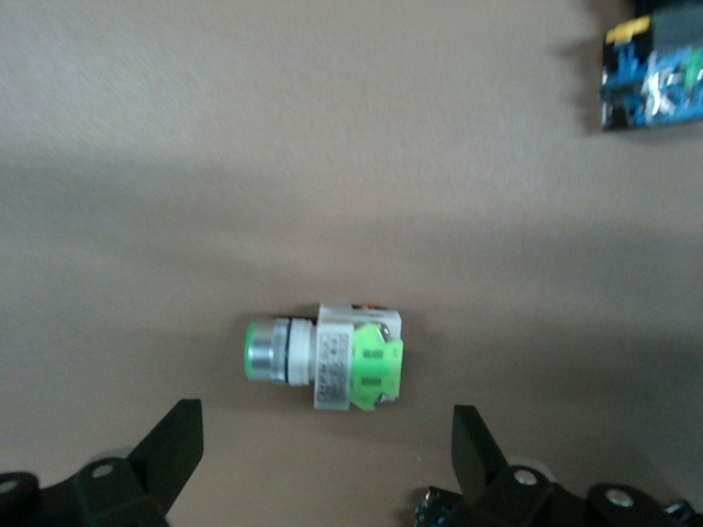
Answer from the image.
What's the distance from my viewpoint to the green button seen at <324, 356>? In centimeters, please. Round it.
17
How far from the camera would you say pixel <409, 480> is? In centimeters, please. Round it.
21
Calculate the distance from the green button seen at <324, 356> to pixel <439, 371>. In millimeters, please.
63
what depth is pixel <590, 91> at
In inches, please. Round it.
7
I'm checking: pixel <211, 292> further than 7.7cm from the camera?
Yes.
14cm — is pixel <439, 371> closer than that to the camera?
No.
